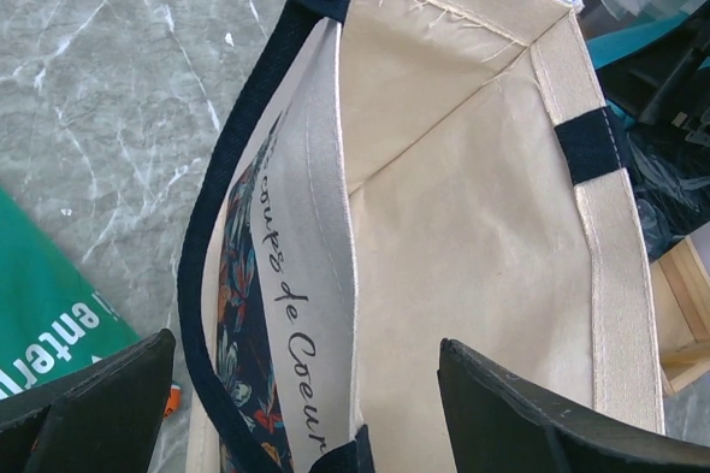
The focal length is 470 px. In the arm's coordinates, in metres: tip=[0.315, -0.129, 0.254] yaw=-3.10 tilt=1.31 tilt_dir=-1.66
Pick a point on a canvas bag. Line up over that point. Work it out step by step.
Canvas bag: at (425, 154)
Where the gripper would land: (231, 389)
Error right in the picture ≈ 0.143 m
Error up in the picture ≈ 0.201 m
Picture right, in the arm's axes = (cos(yaw), sin(yaw)) = (cos(-3.10), sin(-3.10)) = (-0.999, -0.042)
Picture up, in the arm's axes = (-sin(yaw), cos(yaw)) = (0.042, -0.999)
Move = error right × picture right + error up × picture up = 0.143 × (-0.999, -0.042) + 0.201 × (0.042, -0.999) = (-0.134, -0.207) m
Target = tip + move = (0.315, -0.129) + (-0.134, -0.207) = (0.181, -0.336) m
Distance to move = √((-0.134)² + (-0.207)²) = 0.247 m
Lined up already (within 0.02 m)? 0.247 ≥ 0.02, so no
